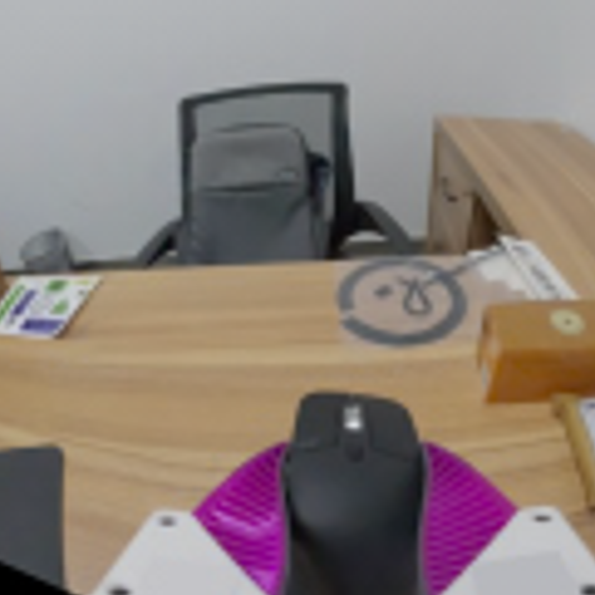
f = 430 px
depth of the point at (218,27)
133.1 cm from the camera.

What is the distance between the camera and the point at (558,125)?
The depth is 114.6 cm.

I need to know: is the point at (125,243) over 100 cm from the camera? Reply YES or NO.
YES.

